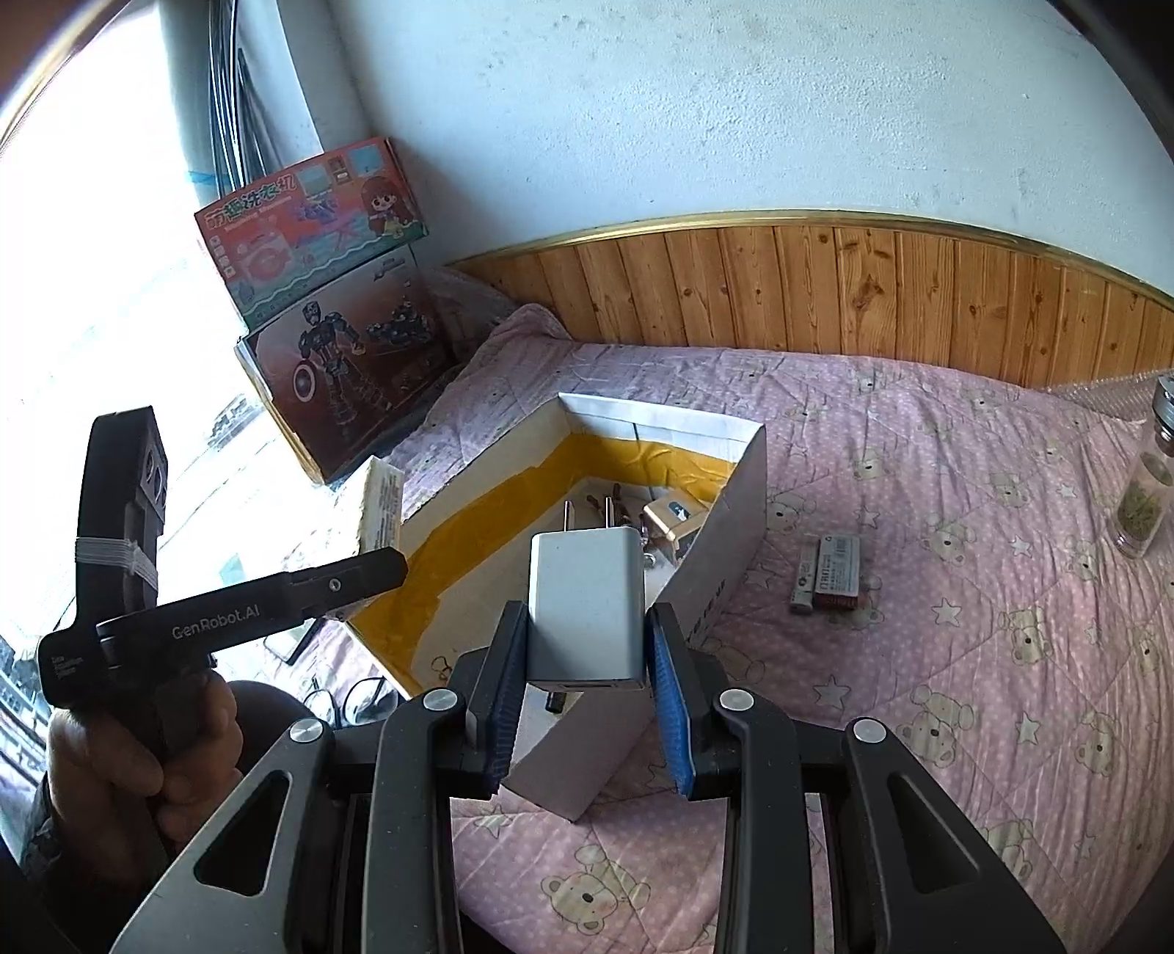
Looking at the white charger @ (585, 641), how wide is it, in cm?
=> 3.0 cm
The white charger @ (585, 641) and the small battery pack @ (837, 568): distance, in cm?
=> 30.7 cm
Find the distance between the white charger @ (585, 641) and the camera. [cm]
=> 10.8 cm
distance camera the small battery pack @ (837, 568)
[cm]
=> 33.1 cm
